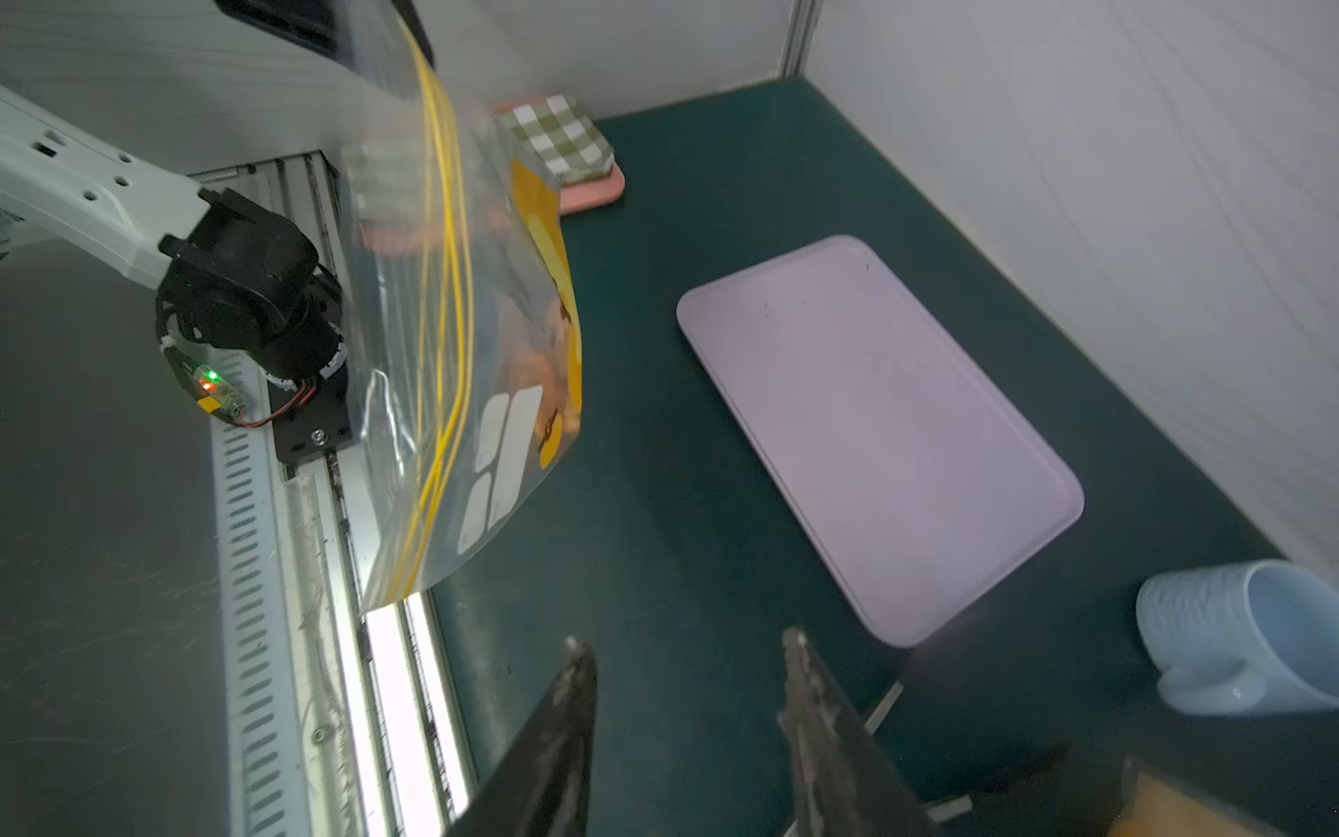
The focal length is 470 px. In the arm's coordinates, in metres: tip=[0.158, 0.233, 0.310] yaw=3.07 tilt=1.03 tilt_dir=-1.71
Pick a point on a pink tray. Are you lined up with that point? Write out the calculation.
Pink tray: pixel (927, 489)
Going straight down, the gripper lands at: (647, 711)
Error right in the picture ≈ 0.259 m
Error up in the picture ≈ 0.172 m
Picture right, in the arm's axes = (cos(yaw), sin(yaw)) = (cos(3.07), sin(3.07)) = (-0.997, 0.072)
Picture up, in the arm's axes = (-sin(yaw), cos(yaw)) = (-0.072, -0.997)
Move = error right × picture right + error up × picture up = 0.259 × (-0.997, 0.072) + 0.172 × (-0.072, -0.997) = (-0.271, -0.153) m
Goal = tip + move = (0.158, 0.233) + (-0.271, -0.153) = (-0.113, 0.080) m
Length of the move = √((-0.271)² + (-0.153)²) = 0.311 m
Lined up (within 0.02 m)? 0.311 ≥ 0.02, so no
